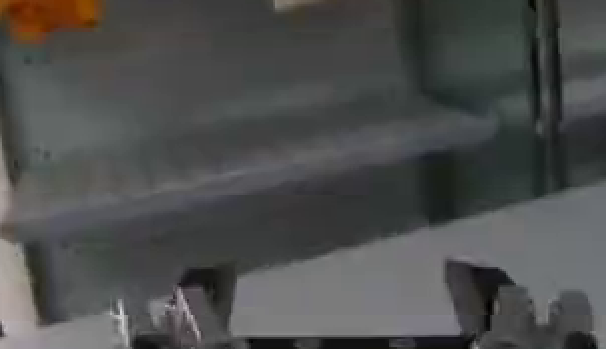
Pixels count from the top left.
I want the depth gap: how far behind the point at (262, 310) is the point at (174, 200)? Use cm. Answer: 56
Which one is more distant from the lens: the shelves seen at (264, 148) or the point at (595, 126)? Answer: point at (595, 126)
Which is nearer in depth, the point at (144, 180) or the point at (437, 46)? Answer: point at (144, 180)
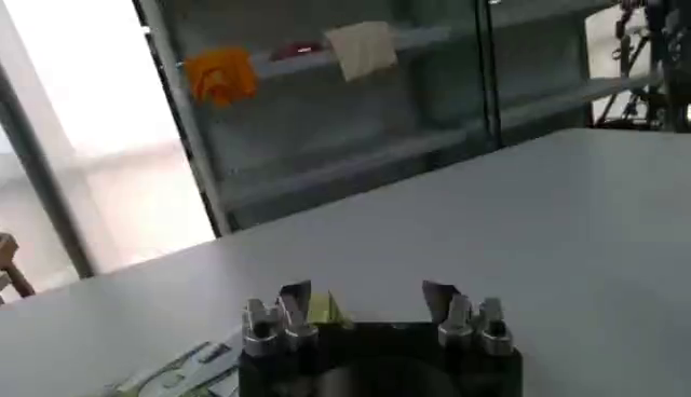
Which one is more distant from the lens: the point at (287, 51) or the point at (600, 194)? Answer: point at (287, 51)
Which is nearer in depth, the point at (622, 373) or the point at (202, 373)? Answer: point at (622, 373)
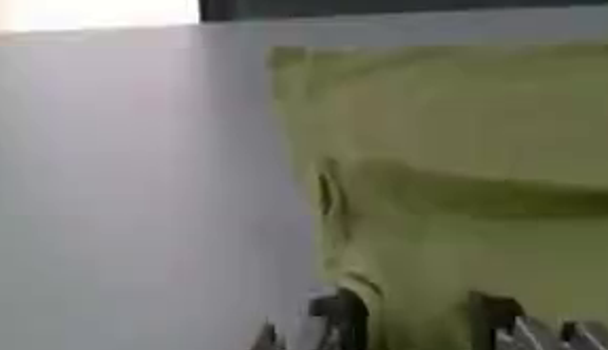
Which one is more distant from the lens: the point at (469, 199) or the point at (163, 13)? Answer: point at (163, 13)
Which is nearer in depth, the point at (309, 72) or the point at (286, 180)? Answer: point at (286, 180)
